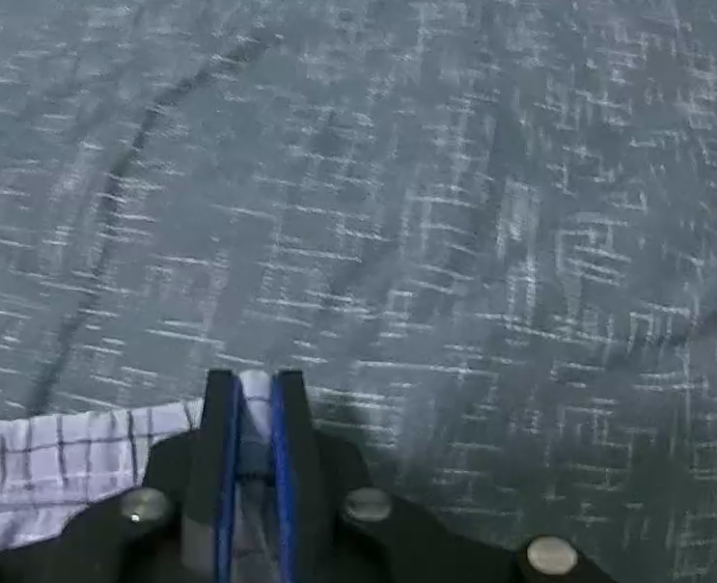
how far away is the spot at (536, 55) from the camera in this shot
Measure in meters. It's 0.193 m away.
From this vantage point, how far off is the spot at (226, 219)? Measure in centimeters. I'd say 17.2 cm.
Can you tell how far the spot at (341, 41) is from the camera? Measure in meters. Depth: 0.200 m.
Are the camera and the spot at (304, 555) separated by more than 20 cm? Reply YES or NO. NO
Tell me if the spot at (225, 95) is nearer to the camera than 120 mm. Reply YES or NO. NO
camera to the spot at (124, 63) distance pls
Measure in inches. 8.0 in.
